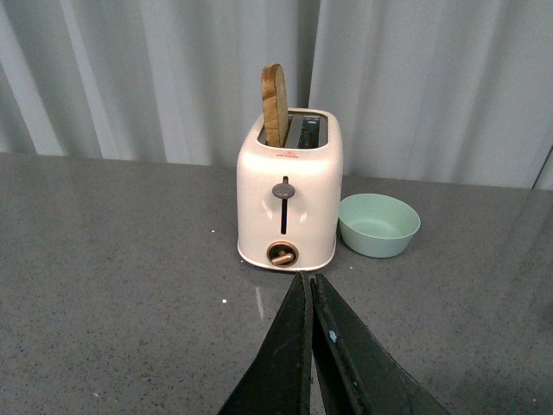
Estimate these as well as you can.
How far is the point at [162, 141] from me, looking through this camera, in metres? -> Maybe 0.719 m.
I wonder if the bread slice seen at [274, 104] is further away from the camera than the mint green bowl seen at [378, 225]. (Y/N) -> N
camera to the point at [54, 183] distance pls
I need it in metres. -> The camera is 0.671 m from the point at [54, 183].
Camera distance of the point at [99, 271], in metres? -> That's 0.457 m.
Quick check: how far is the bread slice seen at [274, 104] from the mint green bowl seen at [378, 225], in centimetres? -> Close to 27.1 cm.
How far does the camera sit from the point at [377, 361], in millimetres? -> It's 65 mm away.
